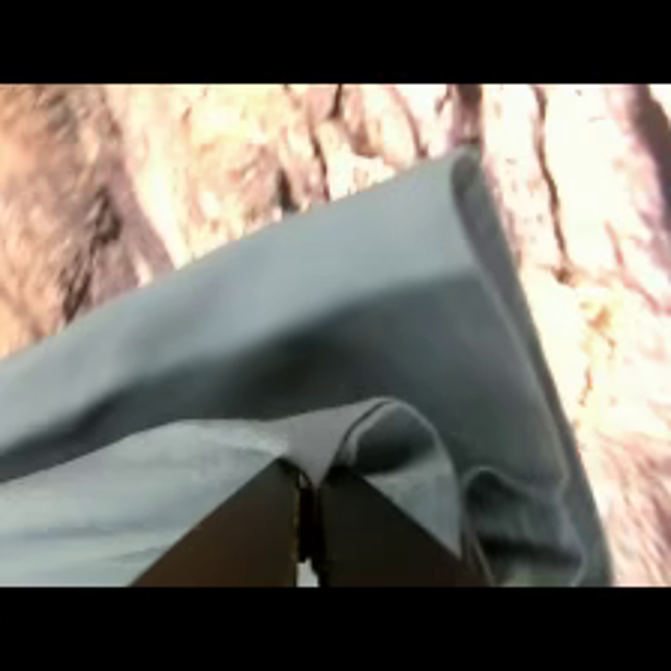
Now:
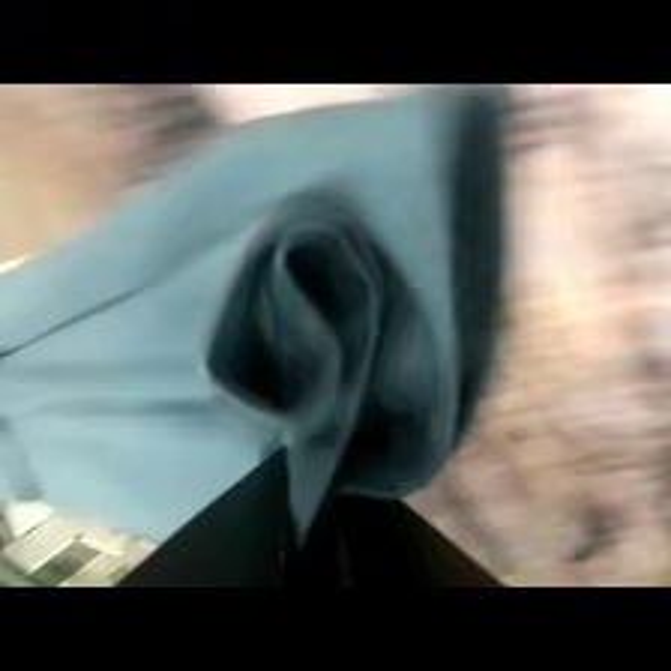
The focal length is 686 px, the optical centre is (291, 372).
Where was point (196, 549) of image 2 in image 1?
on the gripper
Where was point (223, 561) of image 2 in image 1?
on the gripper
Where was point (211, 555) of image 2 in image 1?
on the gripper
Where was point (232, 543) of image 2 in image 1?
on the gripper
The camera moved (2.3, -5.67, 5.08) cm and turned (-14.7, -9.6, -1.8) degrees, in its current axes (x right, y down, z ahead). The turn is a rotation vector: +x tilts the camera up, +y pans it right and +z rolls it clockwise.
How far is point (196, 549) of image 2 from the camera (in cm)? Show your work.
Same point in image 1: it moves with the camera, so can't triangulate
Depth ≈ 10.9 cm
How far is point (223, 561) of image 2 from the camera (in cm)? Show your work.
Same point in image 1: it moves with the camera, so can't triangulate
Depth ≈ 10.5 cm
